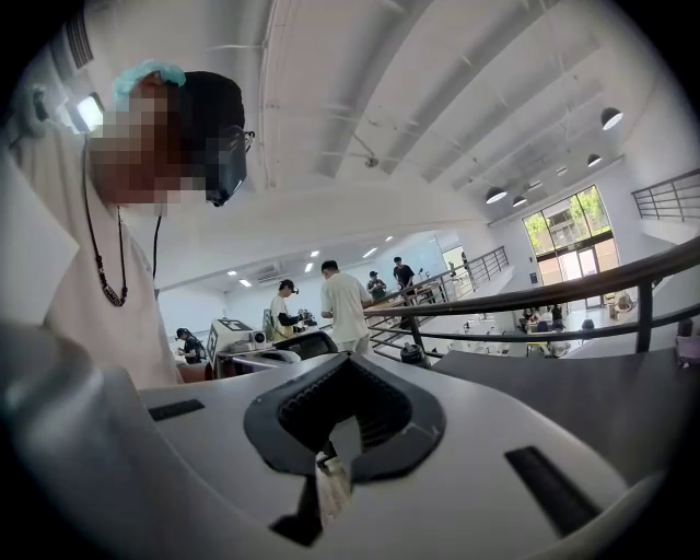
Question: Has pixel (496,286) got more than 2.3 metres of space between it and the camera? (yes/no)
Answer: yes

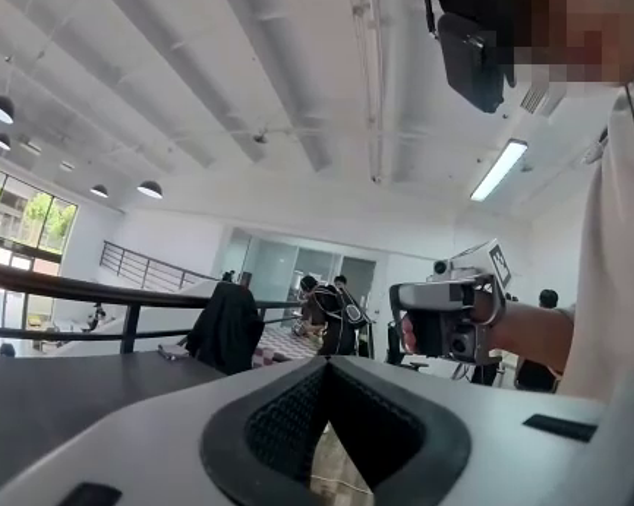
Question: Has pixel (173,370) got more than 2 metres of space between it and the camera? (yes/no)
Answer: no

